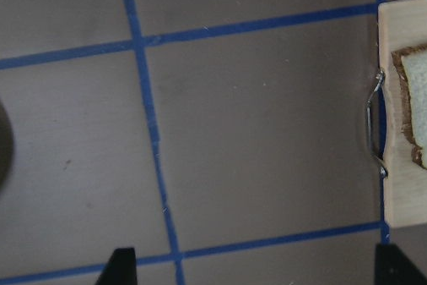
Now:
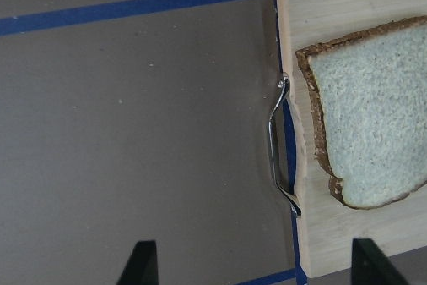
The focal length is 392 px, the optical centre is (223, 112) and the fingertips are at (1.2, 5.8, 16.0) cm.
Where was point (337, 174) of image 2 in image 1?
[418, 143]
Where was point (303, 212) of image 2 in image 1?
[389, 174]
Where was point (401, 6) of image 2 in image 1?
out of view
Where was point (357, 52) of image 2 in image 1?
out of view
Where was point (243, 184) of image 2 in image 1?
[345, 150]
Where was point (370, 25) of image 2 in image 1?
out of view
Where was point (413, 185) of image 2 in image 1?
out of view
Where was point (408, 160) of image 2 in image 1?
out of view
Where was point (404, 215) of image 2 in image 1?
out of view
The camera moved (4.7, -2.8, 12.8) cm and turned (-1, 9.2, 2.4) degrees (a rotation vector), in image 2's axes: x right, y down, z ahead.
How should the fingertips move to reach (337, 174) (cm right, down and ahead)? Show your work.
Same point in image 1: (418, 143)
Lens distortion: small
Corrected for the turn = (418, 143) rotated by (1, -9.2, -2.4) degrees = (345, 128)
Shift in y = 128 - 174 = -46 px
Pixels from centre = 128 - 112 = 16 px
Depth = (focal length * move down - pixels from centre * move ahead) / shift = (392 * (-2.8) - 16 * 12.8) / (-46) = (-1097.6 - 204.8) / (-46) = -1302.4 / (-46) = 28.3 cm
Right of the camera = (x - centre x) * depth / focal length = (337 - 223) * 28.3 / 392 = 8.2 cm
Down from the camera = (y - centre y) * depth / focal length = (174 - 112) * 28.3 / 392 = 4.5 cm
Offset = (right, down, depth) - fingertips = (8.2, 4.5, 28.3) - (1.2, 5.8, 16.0) = (7.0, -1.3, 12.3) cm
Would closing now pinch that exact spot? no
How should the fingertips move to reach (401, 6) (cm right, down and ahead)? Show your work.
Same point in image 1: out of view, so can't triangulate
Estimated depth ~ 27.9 cm
Right of the camera = (x - centre x) * depth / focal length = (401 - 223) * 27.9 / 392 = 12.7 cm
Down from the camera = (y - centre y) * depth / focal length = (6 - 112) * 27.9 / 392 = -7.5 cm
Offset = (right, down, depth) - fingertips = (12.7, -7.5, 27.9) - (1.2, 5.8, 16.0) = (11.5, -13.3, 11.9) cm
Would closing now pinch that exact spot? no
